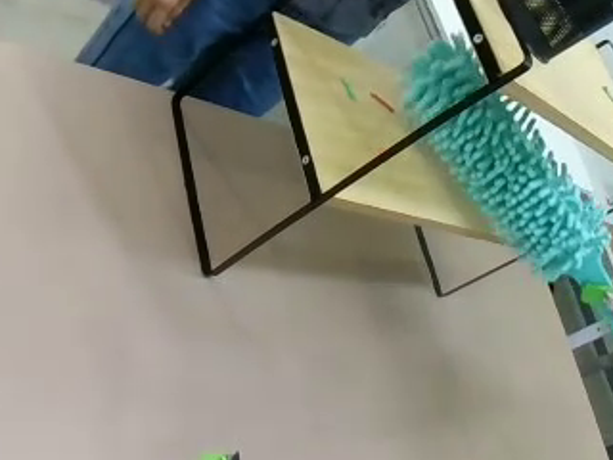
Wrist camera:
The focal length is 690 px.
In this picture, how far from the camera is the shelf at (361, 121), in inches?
Approximately 26.1 inches.
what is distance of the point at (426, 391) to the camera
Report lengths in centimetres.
Approximately 81.8 centimetres.
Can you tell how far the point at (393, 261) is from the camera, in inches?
Approximately 35.2 inches.
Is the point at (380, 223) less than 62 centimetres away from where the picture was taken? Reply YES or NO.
NO.
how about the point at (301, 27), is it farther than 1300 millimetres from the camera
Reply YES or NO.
NO.
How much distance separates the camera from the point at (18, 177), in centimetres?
Approximately 55.3 centimetres.
